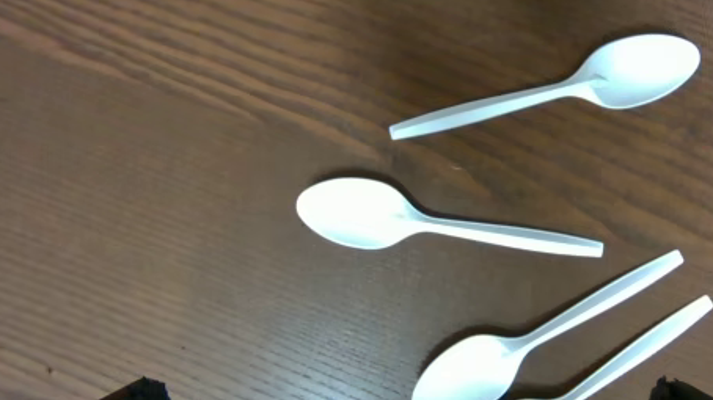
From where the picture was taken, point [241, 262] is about 11.6 inches away.
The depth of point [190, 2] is 12.1 inches.
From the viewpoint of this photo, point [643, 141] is 10.7 inches away.
